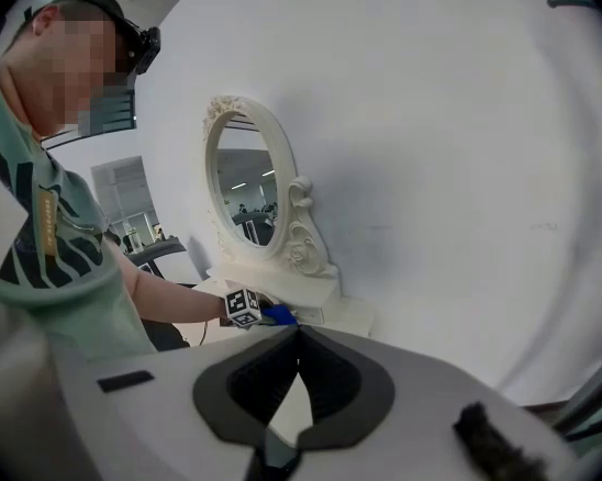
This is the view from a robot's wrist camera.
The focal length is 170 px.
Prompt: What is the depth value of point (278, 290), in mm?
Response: 554

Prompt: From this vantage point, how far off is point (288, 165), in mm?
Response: 480

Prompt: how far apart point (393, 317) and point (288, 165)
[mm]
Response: 609

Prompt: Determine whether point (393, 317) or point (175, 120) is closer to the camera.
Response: point (393, 317)

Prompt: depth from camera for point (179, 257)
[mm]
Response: 1003

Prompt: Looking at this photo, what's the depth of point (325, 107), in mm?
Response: 387

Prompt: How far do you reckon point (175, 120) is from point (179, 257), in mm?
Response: 979

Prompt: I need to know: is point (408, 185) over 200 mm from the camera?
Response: Yes

